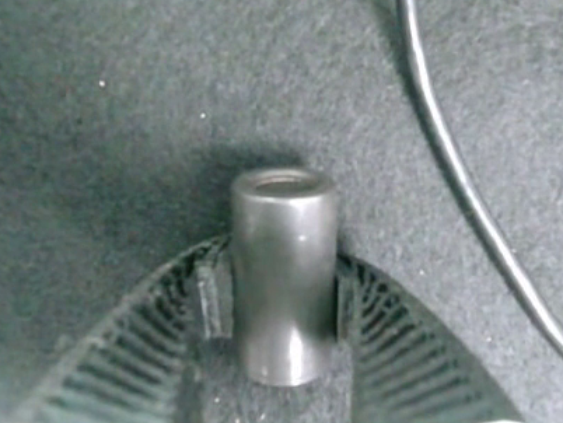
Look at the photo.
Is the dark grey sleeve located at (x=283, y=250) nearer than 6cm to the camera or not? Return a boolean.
false
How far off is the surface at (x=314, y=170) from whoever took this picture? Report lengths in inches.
Its depth is about 5in.
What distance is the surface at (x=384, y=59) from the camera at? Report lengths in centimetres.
Depth: 12cm.
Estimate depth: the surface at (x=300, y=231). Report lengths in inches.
Roughly 4in from the viewpoint.
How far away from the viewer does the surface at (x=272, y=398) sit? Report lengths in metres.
Around 0.13m.
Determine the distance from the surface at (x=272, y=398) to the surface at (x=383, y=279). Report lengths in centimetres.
They're about 4cm apart.
